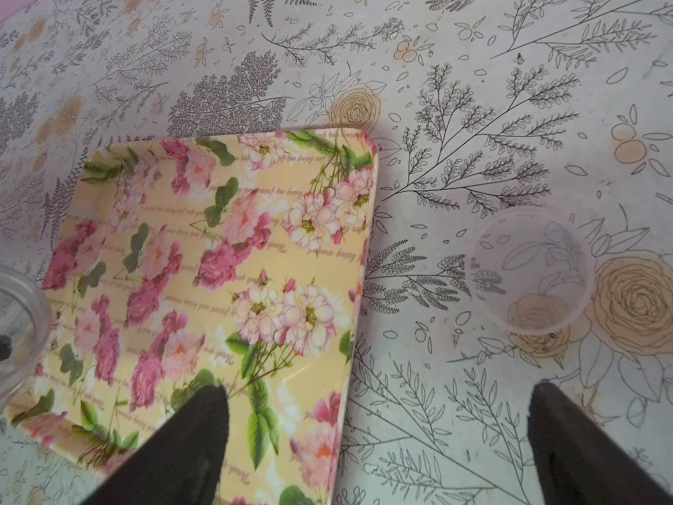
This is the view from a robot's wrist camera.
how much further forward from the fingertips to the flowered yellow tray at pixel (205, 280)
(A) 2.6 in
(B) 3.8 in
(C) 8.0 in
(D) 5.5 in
D
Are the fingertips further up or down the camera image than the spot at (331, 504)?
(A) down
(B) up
B
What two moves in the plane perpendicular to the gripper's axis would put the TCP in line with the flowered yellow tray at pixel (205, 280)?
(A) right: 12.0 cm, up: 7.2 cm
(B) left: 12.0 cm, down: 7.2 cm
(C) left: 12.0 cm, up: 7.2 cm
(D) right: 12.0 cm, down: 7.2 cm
B
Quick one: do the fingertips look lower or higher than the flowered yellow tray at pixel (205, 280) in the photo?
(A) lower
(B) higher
A
